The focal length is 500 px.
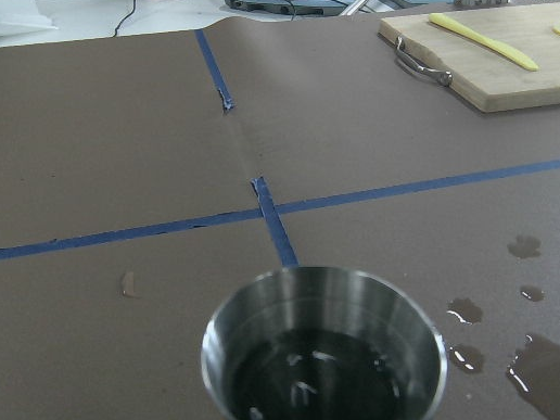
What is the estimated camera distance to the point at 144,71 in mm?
529

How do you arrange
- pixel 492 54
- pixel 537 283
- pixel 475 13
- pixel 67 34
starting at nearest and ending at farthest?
pixel 537 283 < pixel 492 54 < pixel 475 13 < pixel 67 34

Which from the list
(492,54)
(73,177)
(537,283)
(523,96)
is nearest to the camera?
(537,283)

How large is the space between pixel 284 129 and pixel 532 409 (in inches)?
10.79

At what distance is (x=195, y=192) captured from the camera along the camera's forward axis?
0.348 metres

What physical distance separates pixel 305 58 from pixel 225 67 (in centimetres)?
9.0

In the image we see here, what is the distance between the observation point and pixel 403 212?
32.7cm

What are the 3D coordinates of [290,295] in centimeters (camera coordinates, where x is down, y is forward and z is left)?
(3.4, 20.3, -0.4)

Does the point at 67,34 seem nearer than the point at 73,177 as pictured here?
No

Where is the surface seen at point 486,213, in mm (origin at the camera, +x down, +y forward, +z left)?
(2, 325, -132)

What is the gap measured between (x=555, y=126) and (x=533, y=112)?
2.8cm

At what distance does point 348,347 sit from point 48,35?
0.969 metres

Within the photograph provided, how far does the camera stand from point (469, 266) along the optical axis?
286mm

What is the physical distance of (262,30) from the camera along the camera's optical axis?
62.8cm

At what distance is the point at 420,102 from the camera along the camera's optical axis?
1.496ft

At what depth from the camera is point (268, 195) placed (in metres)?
0.343

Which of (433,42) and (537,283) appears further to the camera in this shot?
(433,42)

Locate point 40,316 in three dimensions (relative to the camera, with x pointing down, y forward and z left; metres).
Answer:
(0.055, 0.260, 0.123)

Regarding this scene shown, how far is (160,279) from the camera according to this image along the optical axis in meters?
0.280

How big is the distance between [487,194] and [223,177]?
7.18 inches

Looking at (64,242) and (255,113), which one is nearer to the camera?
(64,242)

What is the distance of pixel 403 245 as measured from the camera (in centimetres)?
30.0

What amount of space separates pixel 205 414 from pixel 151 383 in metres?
0.030
